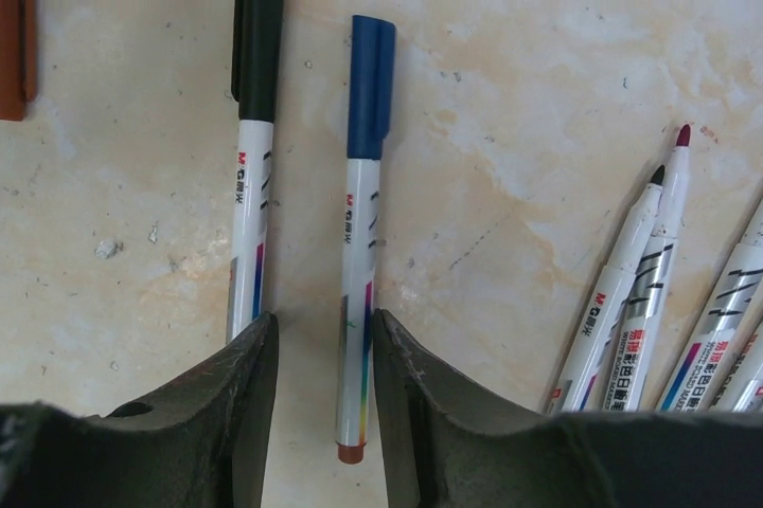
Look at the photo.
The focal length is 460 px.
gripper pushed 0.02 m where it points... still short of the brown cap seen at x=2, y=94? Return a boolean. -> True
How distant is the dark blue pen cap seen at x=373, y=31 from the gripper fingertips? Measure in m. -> 0.09 m.
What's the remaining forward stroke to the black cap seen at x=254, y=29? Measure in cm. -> 5 cm.
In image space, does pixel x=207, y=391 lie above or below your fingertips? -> Below.
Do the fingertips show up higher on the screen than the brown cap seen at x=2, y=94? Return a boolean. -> False.
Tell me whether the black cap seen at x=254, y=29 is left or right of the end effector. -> Left.
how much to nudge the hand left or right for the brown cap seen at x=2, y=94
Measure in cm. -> Left: 9 cm.
